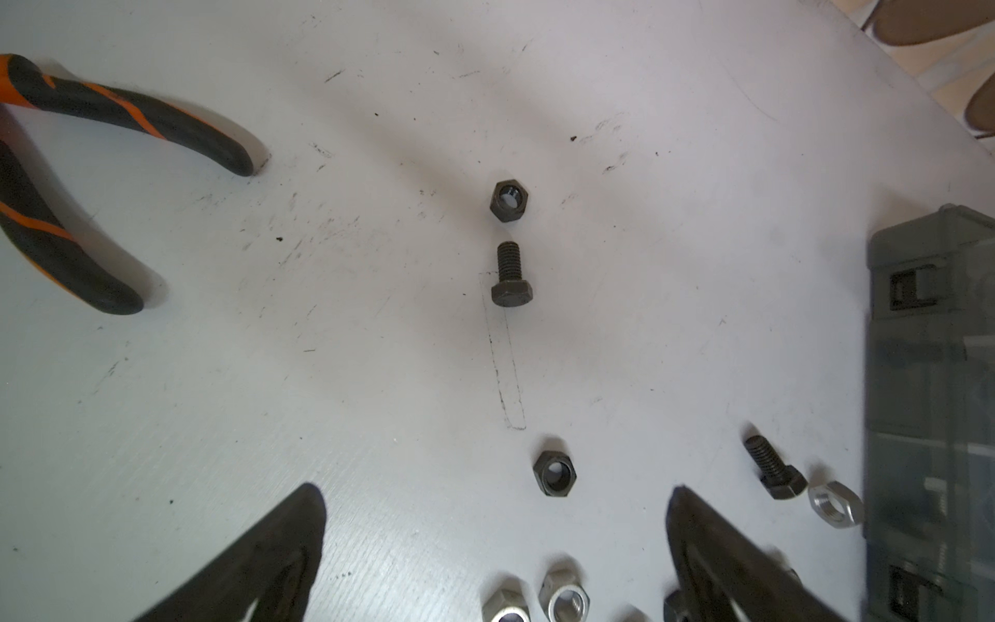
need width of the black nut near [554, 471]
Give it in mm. 24 millimeters wide.
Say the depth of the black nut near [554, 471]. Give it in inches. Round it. 8 inches from the camera.
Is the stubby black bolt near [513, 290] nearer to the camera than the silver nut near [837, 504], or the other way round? The stubby black bolt is nearer the lens.
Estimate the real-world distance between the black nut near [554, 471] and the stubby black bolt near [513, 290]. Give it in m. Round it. Just about 0.10 meters.
